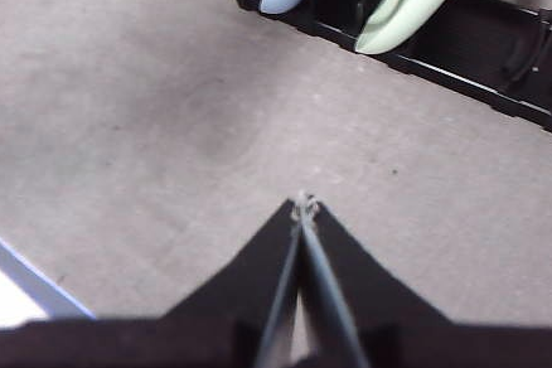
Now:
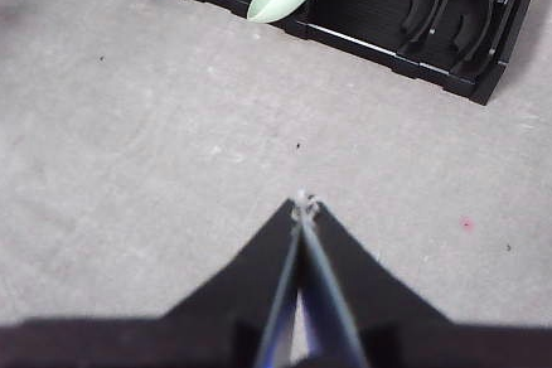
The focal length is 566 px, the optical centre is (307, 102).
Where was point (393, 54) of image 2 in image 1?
[494, 91]
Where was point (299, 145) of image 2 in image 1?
[395, 172]
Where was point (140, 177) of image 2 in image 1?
[246, 189]
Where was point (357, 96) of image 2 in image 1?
[455, 130]
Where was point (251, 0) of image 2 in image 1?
[359, 35]
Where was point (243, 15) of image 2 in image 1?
[350, 48]
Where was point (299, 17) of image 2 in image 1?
[402, 52]
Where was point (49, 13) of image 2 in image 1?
[179, 40]
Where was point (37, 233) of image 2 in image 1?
[153, 231]
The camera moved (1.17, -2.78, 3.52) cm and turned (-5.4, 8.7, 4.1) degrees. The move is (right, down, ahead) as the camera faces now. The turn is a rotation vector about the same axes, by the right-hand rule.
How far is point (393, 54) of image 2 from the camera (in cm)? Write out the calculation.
Match in image 1: (494, 91)
Lens distortion: small
Corrected for the turn = (494, 91) rotated by (5.4, -8.7, -4.1) degrees = (400, 29)
Parallax in y = 29 - 54 = -25 px
Pixels from centre = 29 - 102 = -73 px
Depth = (focal length · move down - pixels from centre · move ahead) / parallax = (566 · (-2.78) - (-73) · 3.52) / (-25) = (-1573.48 - (-256.96)) / (-25) = -1316.52 / (-25) = 52.7 cm
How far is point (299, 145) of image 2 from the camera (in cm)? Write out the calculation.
Match in image 1: (395, 172)
Lens distortion: small
Corrected for the turn = (395, 172) rotated by (5.4, -8.7, -4.1) degrees = (311, 114)
Parallax in y = 114 - 145 = -31 px
Pixels from centre = 114 - 102 = 12 px
Depth = (focal length · move down - pixels from centre · move ahead) / parallax = (566 · (-2.78) - 12 · 3.52) / (-31) = (-1573.48 - 42.24) / (-31) = -1615.72 / (-31) = 52.1 cm
